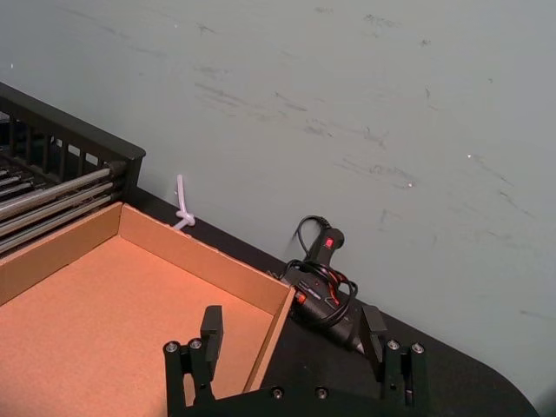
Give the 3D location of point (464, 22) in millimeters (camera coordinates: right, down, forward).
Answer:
(167, -173, 306)

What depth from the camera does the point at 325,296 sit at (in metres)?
0.341

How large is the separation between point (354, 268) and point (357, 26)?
264mm

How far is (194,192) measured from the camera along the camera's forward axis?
0.446 meters

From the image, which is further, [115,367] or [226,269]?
[226,269]

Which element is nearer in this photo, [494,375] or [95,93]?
[494,375]

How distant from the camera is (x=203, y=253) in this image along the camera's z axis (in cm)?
34.0

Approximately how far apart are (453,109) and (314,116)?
0.139m

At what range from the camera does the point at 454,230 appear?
0.371 metres

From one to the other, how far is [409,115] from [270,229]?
8.09 inches

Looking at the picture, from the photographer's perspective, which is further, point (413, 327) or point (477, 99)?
point (413, 327)

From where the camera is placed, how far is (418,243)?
0.387 metres

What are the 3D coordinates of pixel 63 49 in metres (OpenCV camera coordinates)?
(-0.279, -0.212, 0.437)

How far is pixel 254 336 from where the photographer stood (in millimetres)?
311

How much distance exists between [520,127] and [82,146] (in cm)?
43.0

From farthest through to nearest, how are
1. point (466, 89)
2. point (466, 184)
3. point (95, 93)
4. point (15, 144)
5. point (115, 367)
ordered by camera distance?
1. point (95, 93)
2. point (15, 144)
3. point (466, 184)
4. point (466, 89)
5. point (115, 367)

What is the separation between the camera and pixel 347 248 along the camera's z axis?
1.351 ft

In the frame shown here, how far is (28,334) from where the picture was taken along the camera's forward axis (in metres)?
0.239

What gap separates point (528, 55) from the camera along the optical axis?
0.302 metres

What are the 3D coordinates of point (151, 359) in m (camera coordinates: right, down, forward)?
(-0.097, 0.110, 0.256)

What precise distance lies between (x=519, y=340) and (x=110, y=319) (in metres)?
0.435

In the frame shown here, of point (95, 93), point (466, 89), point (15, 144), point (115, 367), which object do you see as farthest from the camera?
point (95, 93)

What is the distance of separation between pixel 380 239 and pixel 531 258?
0.156 m
